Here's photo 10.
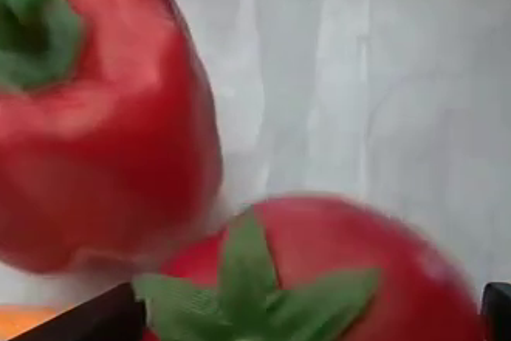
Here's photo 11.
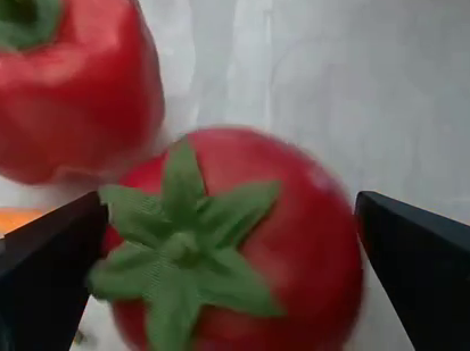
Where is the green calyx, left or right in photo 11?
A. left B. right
A
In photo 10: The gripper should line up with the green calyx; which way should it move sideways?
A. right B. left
B
